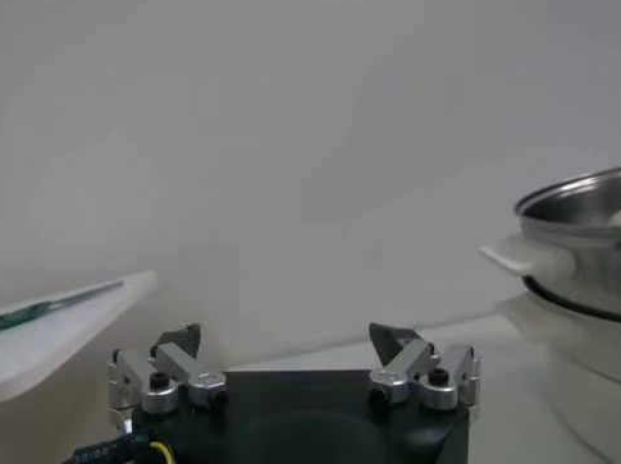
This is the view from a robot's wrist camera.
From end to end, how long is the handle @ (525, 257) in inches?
2.8
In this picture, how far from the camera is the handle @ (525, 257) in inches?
13.5
